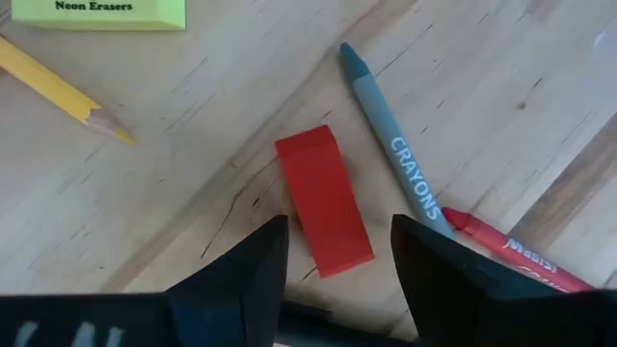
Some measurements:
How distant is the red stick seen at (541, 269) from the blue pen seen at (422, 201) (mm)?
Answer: 56 mm.
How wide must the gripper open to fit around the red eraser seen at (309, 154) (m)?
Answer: 0.018 m.
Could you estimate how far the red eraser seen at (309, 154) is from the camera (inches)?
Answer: 4.0 in.
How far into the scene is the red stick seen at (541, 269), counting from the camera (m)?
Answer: 0.119 m.
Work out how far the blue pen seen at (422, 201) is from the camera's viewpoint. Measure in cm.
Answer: 11.3 cm.
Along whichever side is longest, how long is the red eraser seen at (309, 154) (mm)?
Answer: 47 mm.
